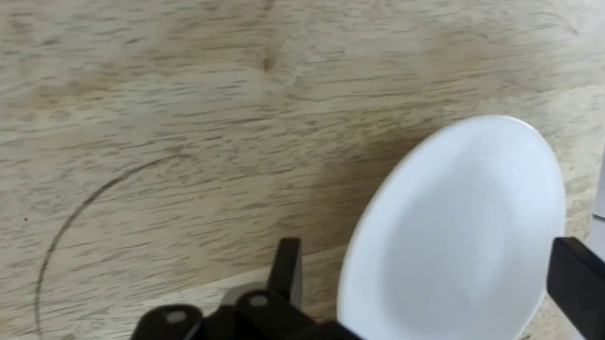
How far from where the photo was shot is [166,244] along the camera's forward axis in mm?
189

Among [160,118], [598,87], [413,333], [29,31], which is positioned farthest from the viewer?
[598,87]

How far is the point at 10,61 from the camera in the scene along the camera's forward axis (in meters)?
0.153

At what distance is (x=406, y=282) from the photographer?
0.253m

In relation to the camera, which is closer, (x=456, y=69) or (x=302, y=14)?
(x=302, y=14)

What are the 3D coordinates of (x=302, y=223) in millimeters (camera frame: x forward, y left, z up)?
(216, 0, -25)

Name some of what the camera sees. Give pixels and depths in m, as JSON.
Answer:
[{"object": "plate", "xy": [454, 247], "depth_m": 0.264}]

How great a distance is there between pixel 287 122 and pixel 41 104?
0.289 feet

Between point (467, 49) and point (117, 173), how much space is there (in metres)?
0.176

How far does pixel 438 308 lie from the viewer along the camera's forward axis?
0.883 ft

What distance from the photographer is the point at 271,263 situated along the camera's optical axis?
21.4cm

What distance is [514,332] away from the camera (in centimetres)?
28.9

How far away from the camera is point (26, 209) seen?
0.165 m

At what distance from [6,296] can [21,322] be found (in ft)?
0.039

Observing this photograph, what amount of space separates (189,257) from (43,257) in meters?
0.051

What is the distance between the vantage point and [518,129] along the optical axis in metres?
0.243

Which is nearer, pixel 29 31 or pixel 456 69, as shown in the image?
pixel 29 31

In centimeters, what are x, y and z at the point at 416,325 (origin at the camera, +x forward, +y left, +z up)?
(26.3, -6.7, -9.2)
